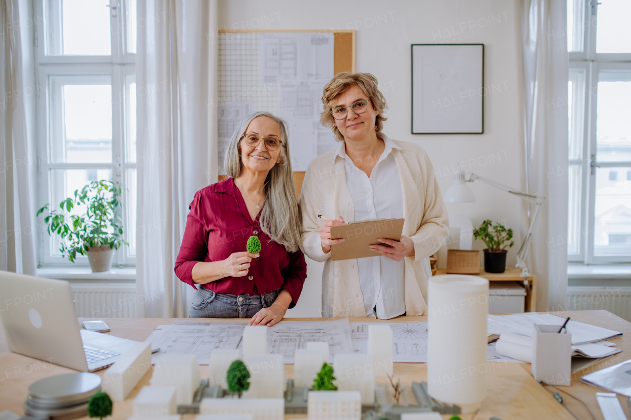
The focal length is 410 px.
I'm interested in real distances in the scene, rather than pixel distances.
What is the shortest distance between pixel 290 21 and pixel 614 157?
9.53ft

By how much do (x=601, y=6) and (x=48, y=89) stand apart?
15.2ft

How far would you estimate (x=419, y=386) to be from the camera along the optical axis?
3.54ft

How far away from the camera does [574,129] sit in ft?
11.2

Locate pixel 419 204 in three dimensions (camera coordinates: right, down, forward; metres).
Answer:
(0.47, -0.03, 1.87)

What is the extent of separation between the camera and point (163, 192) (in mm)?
2986

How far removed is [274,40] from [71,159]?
2011mm

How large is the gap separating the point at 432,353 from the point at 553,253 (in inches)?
101

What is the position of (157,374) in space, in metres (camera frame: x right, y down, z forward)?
(-0.39, 0.40, 1.00)

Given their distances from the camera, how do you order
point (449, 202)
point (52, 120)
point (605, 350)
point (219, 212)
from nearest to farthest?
1. point (605, 350)
2. point (219, 212)
3. point (449, 202)
4. point (52, 120)

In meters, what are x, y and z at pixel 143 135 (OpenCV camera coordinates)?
(-1.26, -0.54, 3.00)

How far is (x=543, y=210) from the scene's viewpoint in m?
3.08

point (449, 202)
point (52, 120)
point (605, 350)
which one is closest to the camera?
point (605, 350)

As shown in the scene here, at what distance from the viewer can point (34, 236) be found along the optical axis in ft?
11.0

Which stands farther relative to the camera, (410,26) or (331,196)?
(410,26)

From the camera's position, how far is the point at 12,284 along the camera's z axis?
46.7 inches

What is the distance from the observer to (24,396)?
3.53ft

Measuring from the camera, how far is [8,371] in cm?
122

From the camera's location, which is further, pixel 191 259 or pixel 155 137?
pixel 155 137

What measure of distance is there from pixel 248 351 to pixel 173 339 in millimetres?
425

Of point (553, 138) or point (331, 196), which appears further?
point (553, 138)

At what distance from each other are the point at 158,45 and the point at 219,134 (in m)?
0.75

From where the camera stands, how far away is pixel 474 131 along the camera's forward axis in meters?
3.17
